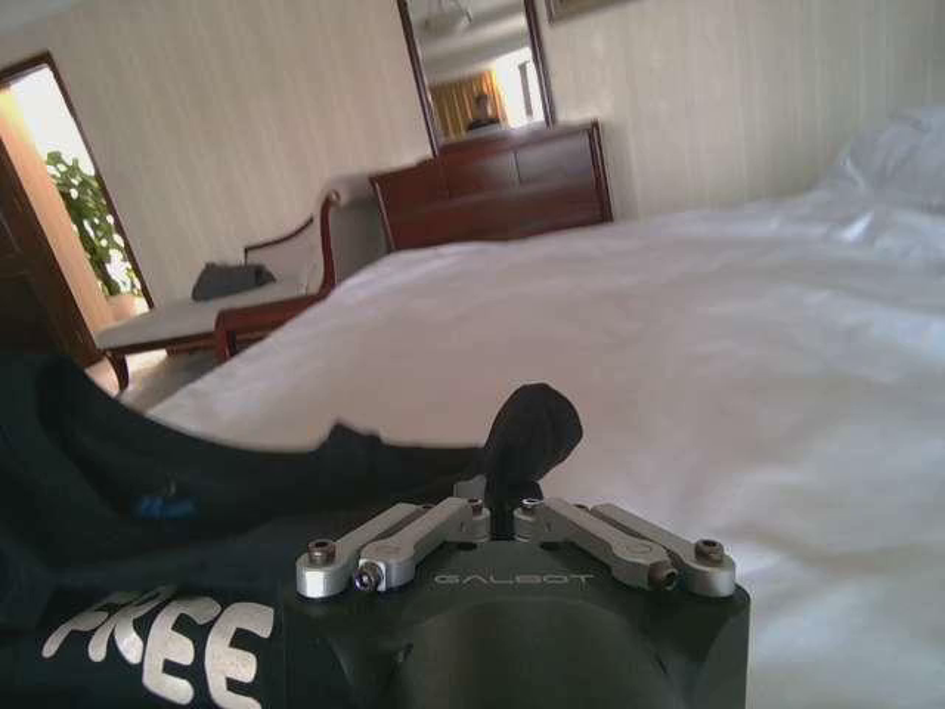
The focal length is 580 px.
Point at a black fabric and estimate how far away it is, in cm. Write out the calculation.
Location: (222, 279)
Edges: (195, 284), (268, 269)
Apparent span = sqrt((268 - 195)**2 + (284 - 269)**2) = 75 px
Actual span ~ 44.4 cm
Depth = focal length * actual span / apparent span = 580 * 44.4 / 75 = 343.4 cm
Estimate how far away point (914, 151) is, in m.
0.91
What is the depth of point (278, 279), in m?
3.62
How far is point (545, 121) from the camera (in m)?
3.02
